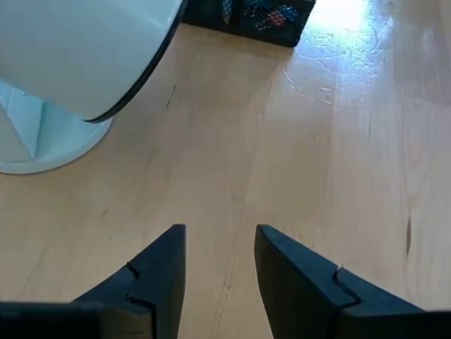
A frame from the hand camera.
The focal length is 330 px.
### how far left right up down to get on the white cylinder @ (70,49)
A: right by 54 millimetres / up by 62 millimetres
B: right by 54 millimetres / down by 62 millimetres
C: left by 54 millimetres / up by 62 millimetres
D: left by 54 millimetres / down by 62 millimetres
C: left by 54 millimetres / up by 62 millimetres

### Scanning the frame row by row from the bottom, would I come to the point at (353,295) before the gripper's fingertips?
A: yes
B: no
A: yes

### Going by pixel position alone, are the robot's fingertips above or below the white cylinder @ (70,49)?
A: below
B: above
A: below

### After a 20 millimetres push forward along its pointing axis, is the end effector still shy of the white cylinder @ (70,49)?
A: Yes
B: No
A: Yes

